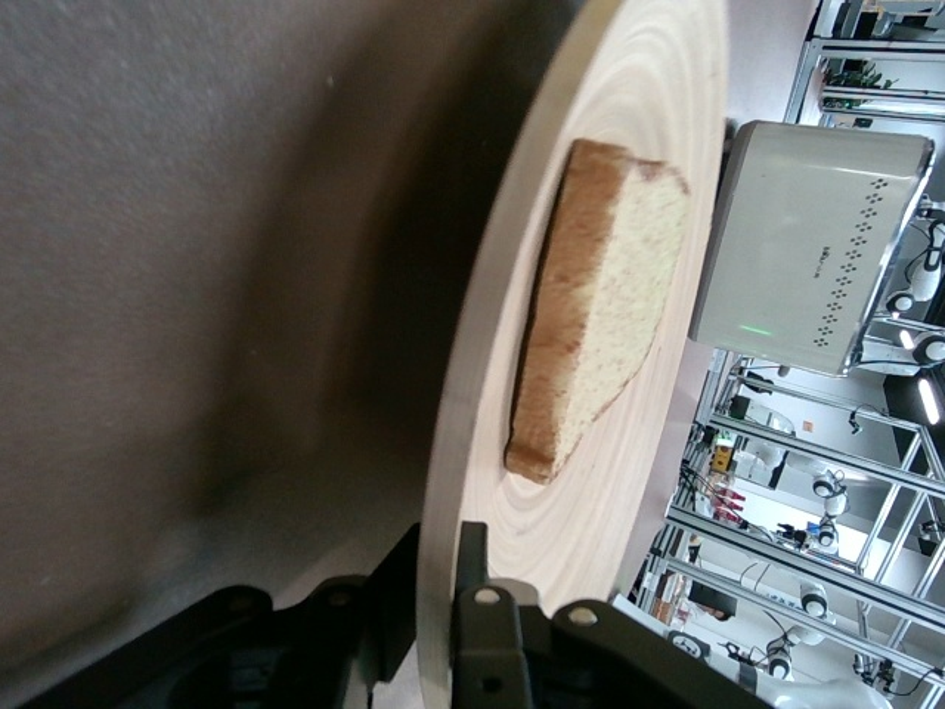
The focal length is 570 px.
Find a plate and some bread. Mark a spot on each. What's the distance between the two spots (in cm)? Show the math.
Plate: pixel (638, 73), depth ≈ 18.3 cm
Bread: pixel (617, 228), depth ≈ 14.5 cm
Offset across the image ≈ 6.1 cm
Depth offset = 18.3 - 14.5 = 3.8 cm
Straight-line distance = √(offset across the image² + depth offset²) = √(6.1² + 3.8²) = 7.2 cm
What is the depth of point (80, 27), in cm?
7.3
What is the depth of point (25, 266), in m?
0.07
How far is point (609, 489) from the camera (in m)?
0.31
